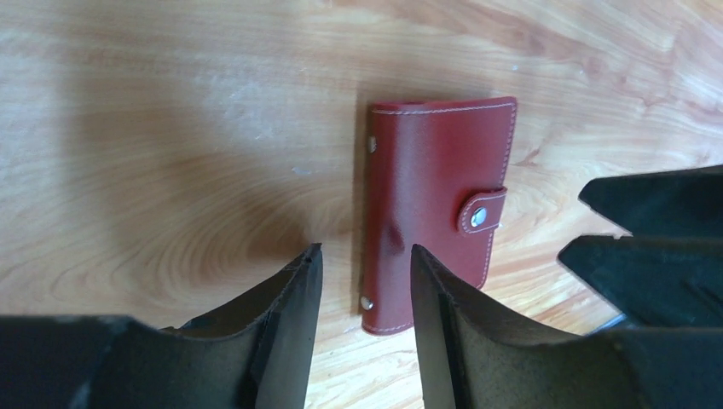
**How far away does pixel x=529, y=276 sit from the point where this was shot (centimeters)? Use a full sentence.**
Relative to the camera, pixel x=529, y=276 sits at a depth of 27.7 cm.

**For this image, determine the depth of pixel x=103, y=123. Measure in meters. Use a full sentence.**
Along the camera's viewing axis, pixel x=103, y=123 is 0.097 m out.

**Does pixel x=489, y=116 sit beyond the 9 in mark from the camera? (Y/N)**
N

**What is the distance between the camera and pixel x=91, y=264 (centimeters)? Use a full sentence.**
Relative to the camera, pixel x=91, y=264 sits at a depth of 10.6 cm.

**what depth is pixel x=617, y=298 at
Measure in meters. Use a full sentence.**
From the lens, pixel x=617, y=298 is about 0.127 m away.

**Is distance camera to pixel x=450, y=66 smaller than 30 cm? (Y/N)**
Y

